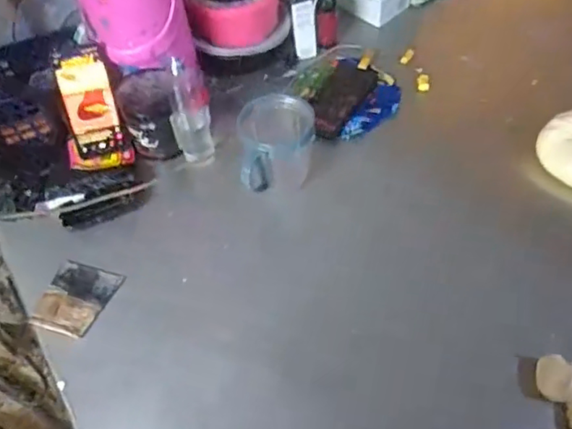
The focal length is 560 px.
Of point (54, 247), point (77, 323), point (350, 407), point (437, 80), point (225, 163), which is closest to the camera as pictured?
point (350, 407)

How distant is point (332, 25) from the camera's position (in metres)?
1.06

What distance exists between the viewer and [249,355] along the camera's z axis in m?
0.70

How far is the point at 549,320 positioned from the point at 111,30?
79.3cm

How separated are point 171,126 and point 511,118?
1.856 ft

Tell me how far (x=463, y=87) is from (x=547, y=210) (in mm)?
270

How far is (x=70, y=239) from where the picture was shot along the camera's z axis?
0.82m

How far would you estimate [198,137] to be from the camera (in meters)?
0.87

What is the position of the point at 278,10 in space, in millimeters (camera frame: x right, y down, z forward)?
(-13, -364, 1016)

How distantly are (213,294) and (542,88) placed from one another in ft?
2.21

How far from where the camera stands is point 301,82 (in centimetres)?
101.2

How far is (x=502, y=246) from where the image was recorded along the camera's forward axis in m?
0.92

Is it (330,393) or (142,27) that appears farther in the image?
(142,27)

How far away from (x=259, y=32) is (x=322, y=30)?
0.406 feet

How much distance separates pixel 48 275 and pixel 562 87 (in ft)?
2.93

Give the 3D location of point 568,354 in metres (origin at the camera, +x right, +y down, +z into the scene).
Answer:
(0.418, 0.207, 0.825)

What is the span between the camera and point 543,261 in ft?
2.89

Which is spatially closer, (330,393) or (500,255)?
(330,393)

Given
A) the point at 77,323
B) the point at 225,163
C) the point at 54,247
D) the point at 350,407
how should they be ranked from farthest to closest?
the point at 225,163
the point at 54,247
the point at 77,323
the point at 350,407

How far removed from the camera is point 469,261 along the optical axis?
3.118 feet

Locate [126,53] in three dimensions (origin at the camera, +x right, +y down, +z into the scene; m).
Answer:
(-0.240, -0.242, 0.849)

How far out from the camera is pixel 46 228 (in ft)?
2.69

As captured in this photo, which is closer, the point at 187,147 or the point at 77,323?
the point at 77,323
